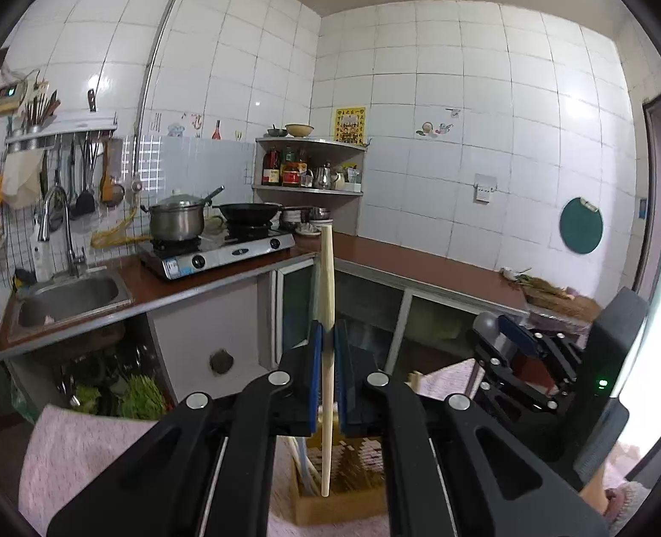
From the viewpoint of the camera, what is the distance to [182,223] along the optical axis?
0.901 metres

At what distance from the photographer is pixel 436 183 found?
1.504 m

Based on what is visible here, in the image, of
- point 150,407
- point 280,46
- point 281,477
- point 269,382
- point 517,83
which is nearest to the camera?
point 269,382

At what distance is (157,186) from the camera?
3.523ft

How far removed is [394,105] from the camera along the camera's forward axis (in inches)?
59.12

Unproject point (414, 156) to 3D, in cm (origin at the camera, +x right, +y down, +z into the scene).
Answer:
(54.9, -72.2, 153.5)

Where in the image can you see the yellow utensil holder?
(340,499)

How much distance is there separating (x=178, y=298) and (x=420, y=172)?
59.59 inches

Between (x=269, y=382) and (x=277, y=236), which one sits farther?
(x=277, y=236)

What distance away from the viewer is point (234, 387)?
1.201 metres

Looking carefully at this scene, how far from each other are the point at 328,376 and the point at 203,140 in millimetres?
1522

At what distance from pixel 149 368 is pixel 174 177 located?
957mm

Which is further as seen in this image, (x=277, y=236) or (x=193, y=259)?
(x=277, y=236)

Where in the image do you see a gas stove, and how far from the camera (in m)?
(216,252), 0.964 m

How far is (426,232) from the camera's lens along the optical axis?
1.615 metres

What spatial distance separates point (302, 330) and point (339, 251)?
0.516 meters

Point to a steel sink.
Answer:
[67,295]

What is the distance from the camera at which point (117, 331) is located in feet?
2.186

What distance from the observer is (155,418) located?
0.718m

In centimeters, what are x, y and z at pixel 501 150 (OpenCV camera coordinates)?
(103.0, -70.3, 121.7)

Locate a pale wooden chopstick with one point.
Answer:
(327, 291)
